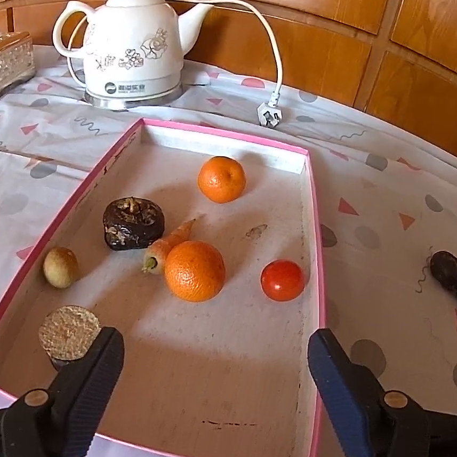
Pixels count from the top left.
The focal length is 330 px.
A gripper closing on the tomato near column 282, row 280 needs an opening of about 3.0 cm.
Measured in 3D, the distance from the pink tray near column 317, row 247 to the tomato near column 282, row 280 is 3.9 cm.
